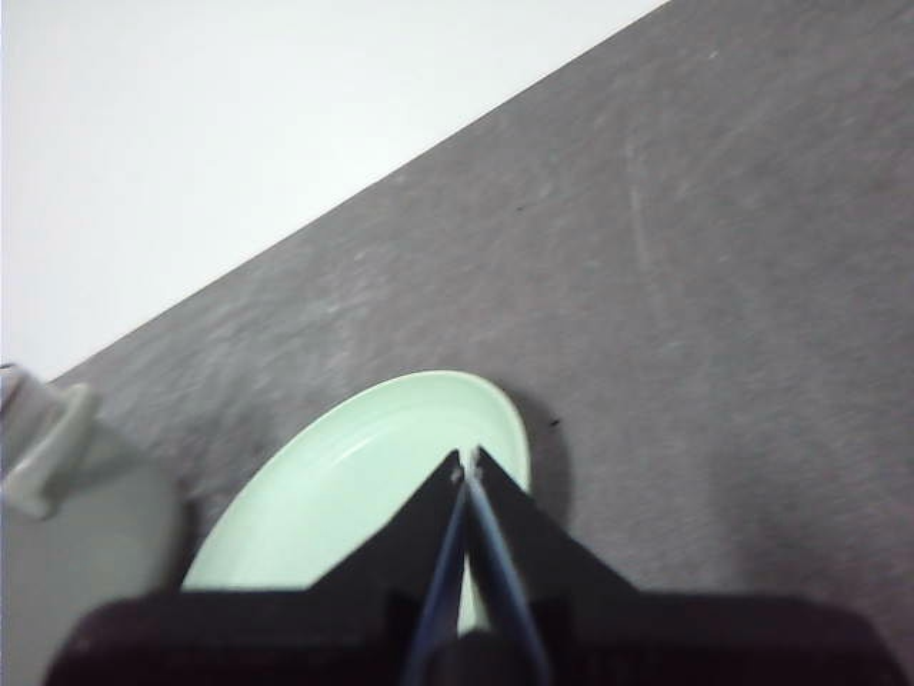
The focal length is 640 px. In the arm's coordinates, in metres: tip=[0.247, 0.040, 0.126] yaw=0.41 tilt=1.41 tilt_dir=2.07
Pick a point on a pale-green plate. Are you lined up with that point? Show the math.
Pale-green plate: at (359, 488)
Where the gripper would land if lowered vertically: below the picture
Offset right in the picture ≈ -0.129 m
Offset up in the picture ≈ 0.157 m
Picture right, in the arm's axes = (cos(yaw), sin(yaw)) = (cos(0.41), sin(0.41)) = (0.917, 0.399)
Picture up, in the arm's axes = (-sin(yaw), cos(yaw)) = (-0.399, 0.917)
Move = offset right × picture right + offset up × picture up = -0.129 × (0.917, 0.399) + 0.157 × (-0.399, 0.917) = (-0.181, 0.092) m
Target = tip + move = (0.247, 0.040) + (-0.181, 0.092) = (0.066, 0.132) m
Distance to move = √((-0.181)² + 0.092²) = 0.203 m
Lined up (within 0.02 m)? 0.203 ≥ 0.02, so no
